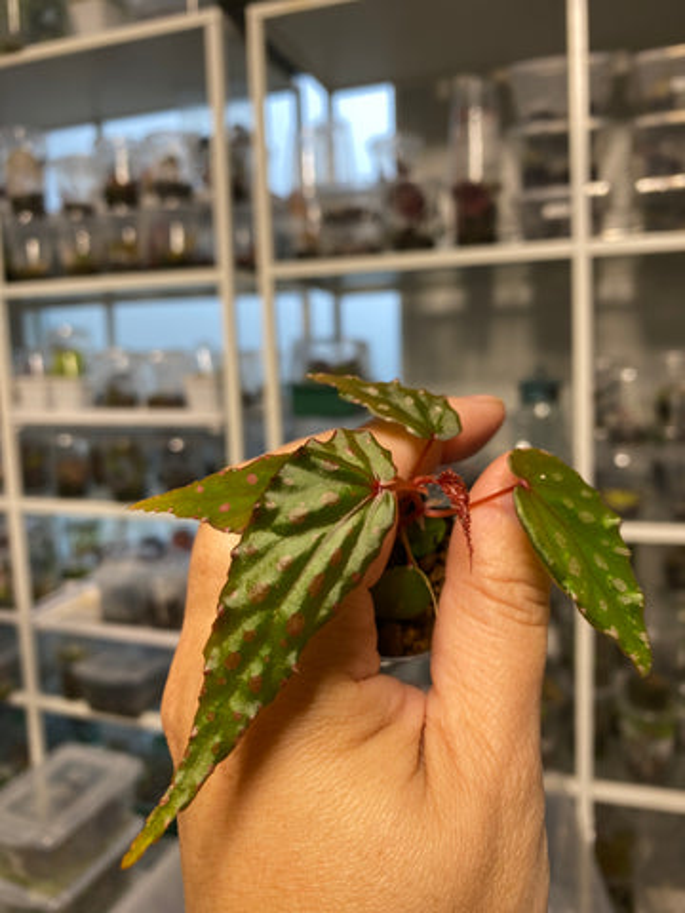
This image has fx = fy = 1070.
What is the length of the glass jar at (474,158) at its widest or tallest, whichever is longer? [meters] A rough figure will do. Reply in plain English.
The object referred to as the glass jar at (474,158) is roughly 0.2 m long.
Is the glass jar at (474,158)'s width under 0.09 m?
yes
